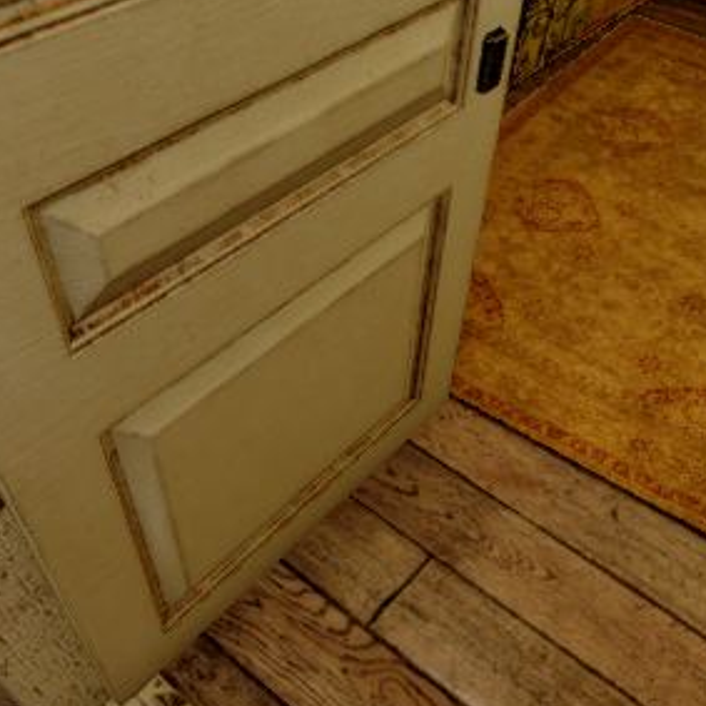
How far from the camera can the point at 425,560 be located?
184cm

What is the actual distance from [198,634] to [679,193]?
90.7 inches

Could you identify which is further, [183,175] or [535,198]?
[535,198]

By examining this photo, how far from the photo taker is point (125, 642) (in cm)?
143

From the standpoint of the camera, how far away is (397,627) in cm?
172

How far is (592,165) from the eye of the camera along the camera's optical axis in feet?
9.98

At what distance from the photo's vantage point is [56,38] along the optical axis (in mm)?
795

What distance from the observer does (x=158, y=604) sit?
58.6 inches

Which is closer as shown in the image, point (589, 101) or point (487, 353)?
point (487, 353)

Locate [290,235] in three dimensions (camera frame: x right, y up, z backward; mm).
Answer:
(-92, 170, -1234)

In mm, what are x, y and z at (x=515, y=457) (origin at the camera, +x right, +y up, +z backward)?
(429, -283, -2068)

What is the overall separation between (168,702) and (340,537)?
21.2 inches

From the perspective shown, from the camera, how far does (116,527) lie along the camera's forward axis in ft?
4.07

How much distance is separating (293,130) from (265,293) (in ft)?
0.82

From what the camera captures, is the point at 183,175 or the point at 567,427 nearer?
the point at 183,175

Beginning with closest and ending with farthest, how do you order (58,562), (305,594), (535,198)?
1. (58,562)
2. (305,594)
3. (535,198)

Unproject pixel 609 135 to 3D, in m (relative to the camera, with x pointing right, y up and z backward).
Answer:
(1.01, 0.83, -3.20)

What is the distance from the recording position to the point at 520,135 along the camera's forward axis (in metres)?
3.17

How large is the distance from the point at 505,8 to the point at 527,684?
131cm

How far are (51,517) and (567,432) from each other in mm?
1417

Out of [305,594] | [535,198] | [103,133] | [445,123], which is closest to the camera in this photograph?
[103,133]

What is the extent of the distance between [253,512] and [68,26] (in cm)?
100

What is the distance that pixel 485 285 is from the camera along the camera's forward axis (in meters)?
2.53
